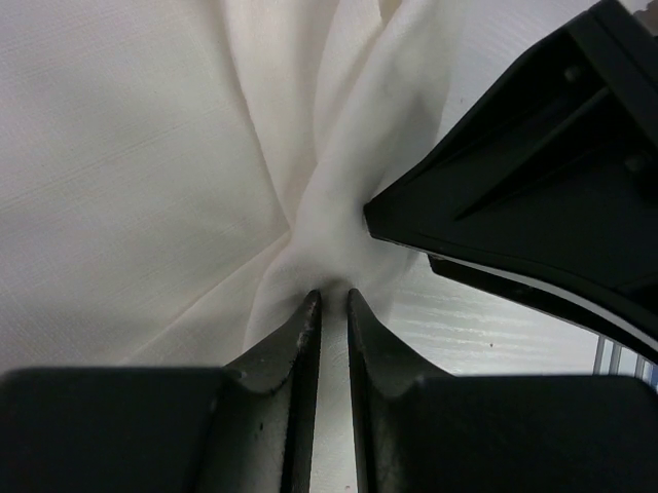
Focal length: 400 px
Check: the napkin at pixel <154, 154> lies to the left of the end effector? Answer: yes
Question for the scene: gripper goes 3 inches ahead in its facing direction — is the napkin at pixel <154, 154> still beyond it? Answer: no
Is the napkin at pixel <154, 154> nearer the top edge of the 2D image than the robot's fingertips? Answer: yes
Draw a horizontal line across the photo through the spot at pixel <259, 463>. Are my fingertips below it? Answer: no
